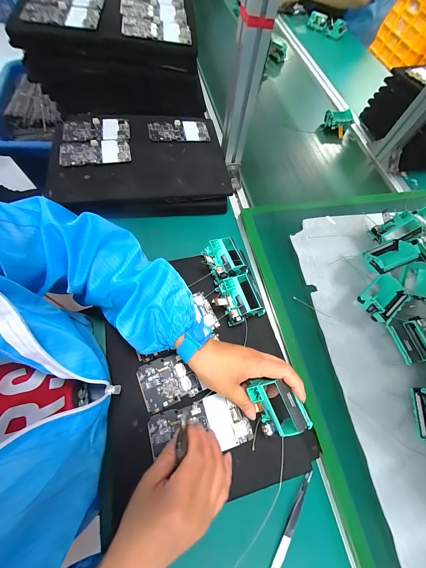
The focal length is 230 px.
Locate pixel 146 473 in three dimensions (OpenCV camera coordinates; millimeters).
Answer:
(-71, 203, 242)

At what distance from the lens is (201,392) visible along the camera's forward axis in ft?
1.054

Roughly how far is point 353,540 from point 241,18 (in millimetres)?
693

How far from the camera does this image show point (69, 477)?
216mm

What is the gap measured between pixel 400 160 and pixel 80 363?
830 millimetres

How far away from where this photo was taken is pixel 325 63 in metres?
1.052

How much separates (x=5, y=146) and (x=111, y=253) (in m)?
0.595

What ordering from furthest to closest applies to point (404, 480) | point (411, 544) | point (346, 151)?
point (346, 151) > point (404, 480) > point (411, 544)

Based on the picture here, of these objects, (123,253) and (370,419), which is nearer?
(123,253)

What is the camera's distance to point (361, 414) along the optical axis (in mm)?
339

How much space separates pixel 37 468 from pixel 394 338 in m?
0.493

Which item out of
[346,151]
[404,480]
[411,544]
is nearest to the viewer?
[411,544]

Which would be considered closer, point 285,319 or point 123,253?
point 123,253

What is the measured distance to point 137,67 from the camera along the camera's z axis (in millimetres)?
455

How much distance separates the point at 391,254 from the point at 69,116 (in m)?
0.733

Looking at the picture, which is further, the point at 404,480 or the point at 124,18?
the point at 124,18

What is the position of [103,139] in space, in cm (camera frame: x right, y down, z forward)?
(-22.4, -29.6, 46.3)

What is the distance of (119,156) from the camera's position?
0.445 m

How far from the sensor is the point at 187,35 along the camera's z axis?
16.99 inches

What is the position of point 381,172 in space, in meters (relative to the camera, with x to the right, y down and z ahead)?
(0.453, -0.301, 0.611)

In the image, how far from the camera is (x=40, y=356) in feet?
0.611

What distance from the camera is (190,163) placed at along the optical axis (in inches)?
18.40

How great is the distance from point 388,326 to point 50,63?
76.5 cm
